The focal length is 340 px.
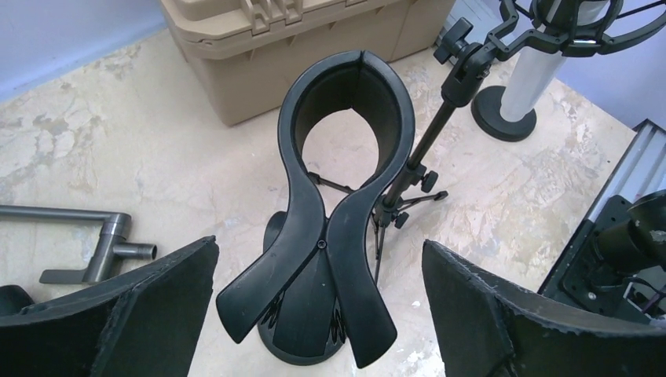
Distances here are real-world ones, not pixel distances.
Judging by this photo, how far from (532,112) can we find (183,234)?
57.2 centimetres

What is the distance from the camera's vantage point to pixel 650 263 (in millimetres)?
401

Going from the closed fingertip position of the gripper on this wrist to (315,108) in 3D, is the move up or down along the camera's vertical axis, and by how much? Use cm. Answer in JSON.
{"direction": "up", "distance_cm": 5.5}

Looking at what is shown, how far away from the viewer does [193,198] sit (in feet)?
1.44

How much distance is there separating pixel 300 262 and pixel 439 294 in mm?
56

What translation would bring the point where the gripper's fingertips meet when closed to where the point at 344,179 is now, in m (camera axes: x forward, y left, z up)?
(0.332, -0.017, 0.041)

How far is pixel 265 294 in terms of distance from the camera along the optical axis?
3.74 inches

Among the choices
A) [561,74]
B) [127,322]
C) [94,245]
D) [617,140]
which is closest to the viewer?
[127,322]

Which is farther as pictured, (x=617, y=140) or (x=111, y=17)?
(x=617, y=140)

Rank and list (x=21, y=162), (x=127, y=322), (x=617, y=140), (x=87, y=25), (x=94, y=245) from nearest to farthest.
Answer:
(x=127, y=322)
(x=94, y=245)
(x=21, y=162)
(x=87, y=25)
(x=617, y=140)

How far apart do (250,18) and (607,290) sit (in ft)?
1.75

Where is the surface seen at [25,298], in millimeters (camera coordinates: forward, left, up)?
(342, 320, -110)

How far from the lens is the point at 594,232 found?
477mm

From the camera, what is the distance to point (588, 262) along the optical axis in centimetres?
45.3

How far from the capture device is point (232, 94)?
0.43 metres

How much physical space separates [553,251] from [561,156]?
0.572ft

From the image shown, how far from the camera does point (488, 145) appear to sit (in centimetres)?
54.0

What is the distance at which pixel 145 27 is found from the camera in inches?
22.05

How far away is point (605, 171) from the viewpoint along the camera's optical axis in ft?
1.79

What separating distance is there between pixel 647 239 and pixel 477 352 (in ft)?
1.40

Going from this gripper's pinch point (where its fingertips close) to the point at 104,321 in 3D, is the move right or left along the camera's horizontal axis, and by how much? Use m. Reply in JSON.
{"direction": "left", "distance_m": 0.044}

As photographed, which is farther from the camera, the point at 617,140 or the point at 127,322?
the point at 617,140

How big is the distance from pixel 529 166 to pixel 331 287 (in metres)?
0.53

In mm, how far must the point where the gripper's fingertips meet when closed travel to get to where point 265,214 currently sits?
308

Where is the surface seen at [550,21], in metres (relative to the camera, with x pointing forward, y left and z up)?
(0.216, -0.138, 0.110)

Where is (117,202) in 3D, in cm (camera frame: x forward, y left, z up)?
(42.5, 28.1, -1.4)
